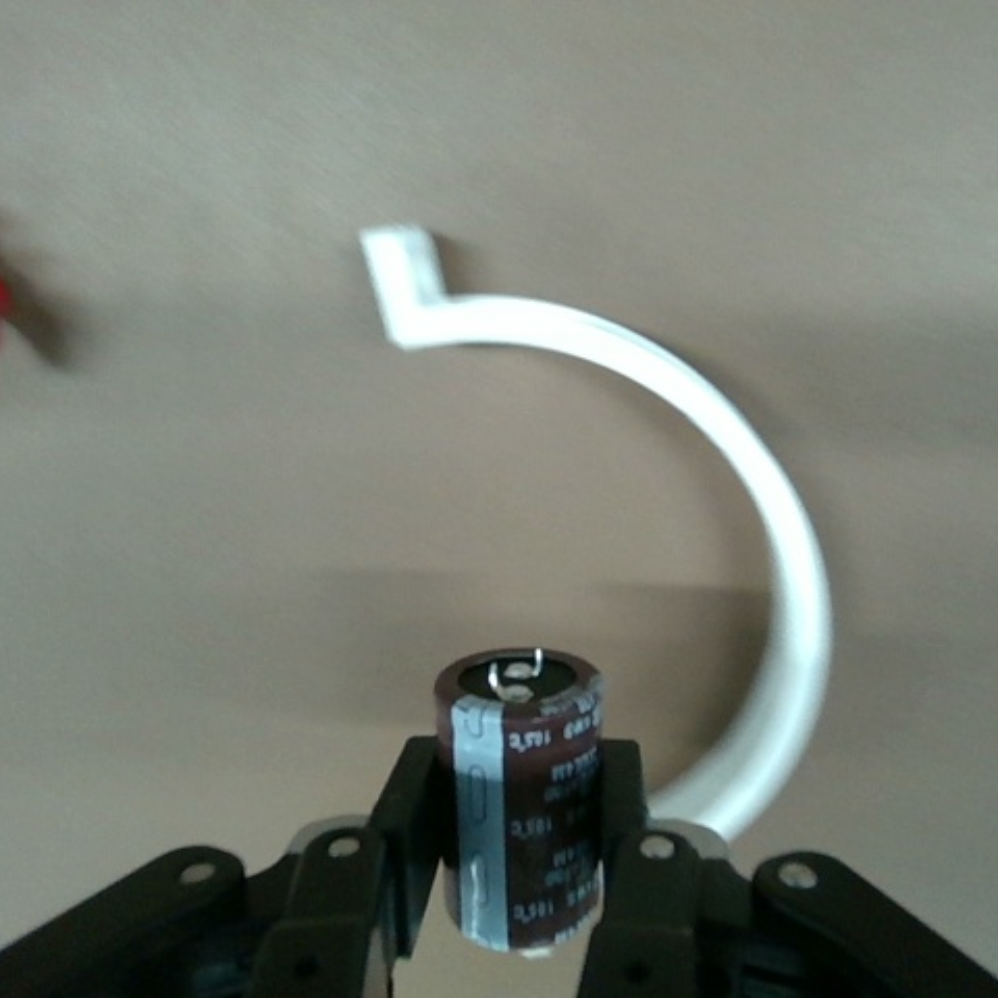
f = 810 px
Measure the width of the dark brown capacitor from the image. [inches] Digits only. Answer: 1.0
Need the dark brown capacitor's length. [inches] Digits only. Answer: 2.0
